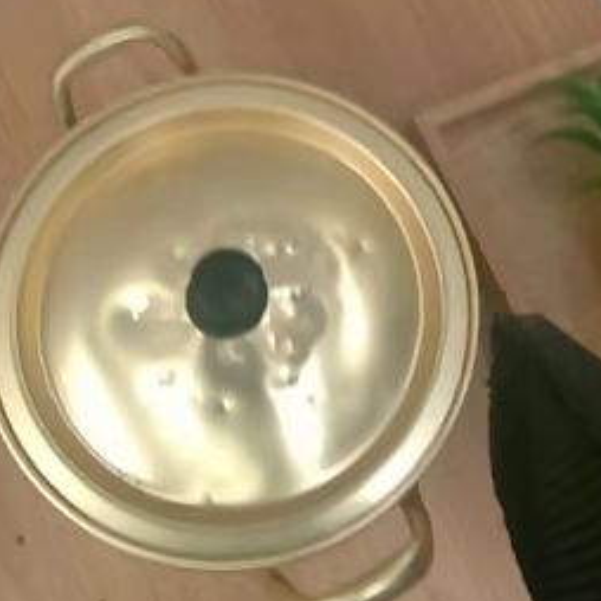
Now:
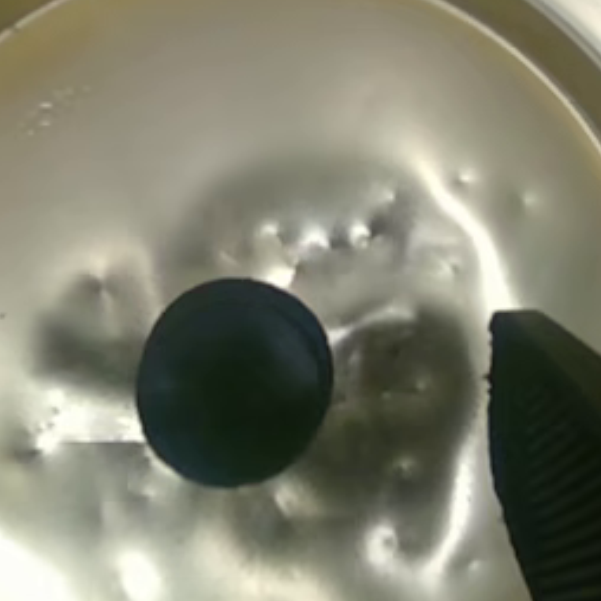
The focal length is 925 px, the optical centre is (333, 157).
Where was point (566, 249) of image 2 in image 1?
[378, 271]
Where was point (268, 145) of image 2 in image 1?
[254, 209]
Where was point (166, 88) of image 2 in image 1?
[214, 180]
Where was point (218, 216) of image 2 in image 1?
[228, 236]
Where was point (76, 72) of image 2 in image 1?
[175, 169]
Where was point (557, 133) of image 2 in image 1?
[382, 222]
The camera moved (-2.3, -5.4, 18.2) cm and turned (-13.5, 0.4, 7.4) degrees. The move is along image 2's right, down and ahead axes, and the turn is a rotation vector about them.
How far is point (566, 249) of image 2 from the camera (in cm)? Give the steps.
In image 1: (378, 271)
Lens distortion: small
Without the rotation = (378, 271) rotated by (13.5, -0.4, -7.4) degrees = (372, 46)
Disparity in y = 46 - 249 = -203 px
Pixels from centre = 46 - 157 = -111 px
Depth = (focal length * move down - pixels from centre * move ahead) / disparity = (925 * (-5.4) - (-111) * 18.2) / (-203) = (-4995 - (-2020.2)) / (-203) = -2974.8 / (-203) = 14.7 cm
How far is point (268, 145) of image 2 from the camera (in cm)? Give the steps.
In image 1: (254, 209)
Lens distortion: small
Without the rotation = (254, 209) rotated by (13.5, -0.4, -7.4) degrees = (240, 0)
Disparity in y = 0 - 145 = -145 px
Pixels from centre = 0 - 157 = -157 px
Depth = (focal length * move down - pixels from centre * move ahead) / disparity = (925 * (-5.4) - (-157) * 18.2) / (-145) = (-4995 - (-2857.4)) / (-145) = -2137.6 / (-145) = 14.7 cm
